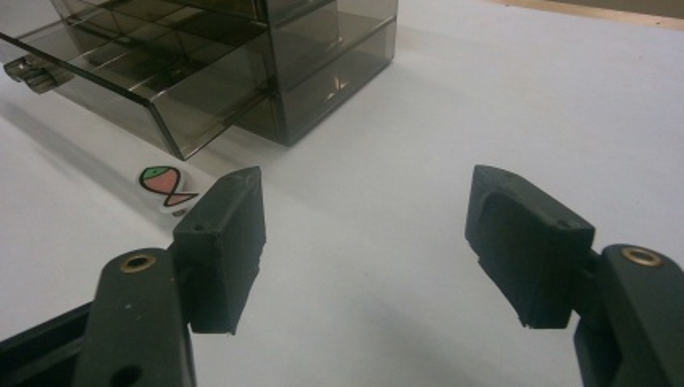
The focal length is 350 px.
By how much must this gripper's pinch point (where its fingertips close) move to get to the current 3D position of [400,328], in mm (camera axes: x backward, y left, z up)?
(-23, -14, -43)

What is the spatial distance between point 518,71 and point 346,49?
0.143 m

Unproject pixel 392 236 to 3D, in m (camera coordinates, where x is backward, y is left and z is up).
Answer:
(-0.166, -0.025, -0.020)

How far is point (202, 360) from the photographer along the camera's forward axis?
0.128 metres

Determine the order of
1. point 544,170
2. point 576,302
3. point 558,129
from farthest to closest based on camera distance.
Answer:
point 558,129
point 544,170
point 576,302

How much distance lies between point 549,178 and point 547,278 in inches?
5.39

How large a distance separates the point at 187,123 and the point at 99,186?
0.086 meters

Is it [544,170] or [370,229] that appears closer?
[370,229]

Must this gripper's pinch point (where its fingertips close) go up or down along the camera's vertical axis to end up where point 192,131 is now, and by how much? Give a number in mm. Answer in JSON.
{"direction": "up", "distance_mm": 36}

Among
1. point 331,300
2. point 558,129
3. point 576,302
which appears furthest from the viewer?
point 558,129

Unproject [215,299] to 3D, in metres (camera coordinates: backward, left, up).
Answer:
(-0.074, 0.026, -0.022)

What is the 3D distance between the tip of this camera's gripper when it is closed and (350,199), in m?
0.071

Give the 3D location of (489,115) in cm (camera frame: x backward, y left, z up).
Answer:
(-23.1, -9.9, 5.2)

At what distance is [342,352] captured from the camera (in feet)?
0.424

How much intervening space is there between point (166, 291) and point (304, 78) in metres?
0.159

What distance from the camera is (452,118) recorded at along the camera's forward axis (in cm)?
22.9

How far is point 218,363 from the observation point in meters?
0.127

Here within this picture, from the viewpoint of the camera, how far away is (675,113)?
0.226 m

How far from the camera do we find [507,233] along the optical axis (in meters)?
0.085

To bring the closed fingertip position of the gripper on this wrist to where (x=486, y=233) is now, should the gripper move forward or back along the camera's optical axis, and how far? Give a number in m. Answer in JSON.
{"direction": "back", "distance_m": 0.019}

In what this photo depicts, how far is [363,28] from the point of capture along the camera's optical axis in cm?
22.8

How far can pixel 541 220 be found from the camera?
0.074 m

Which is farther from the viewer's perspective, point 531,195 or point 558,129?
point 558,129

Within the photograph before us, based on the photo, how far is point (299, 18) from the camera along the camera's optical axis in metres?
0.176

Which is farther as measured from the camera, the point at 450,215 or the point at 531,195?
the point at 450,215

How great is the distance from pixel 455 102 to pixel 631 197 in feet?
0.379

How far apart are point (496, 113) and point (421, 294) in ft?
0.480
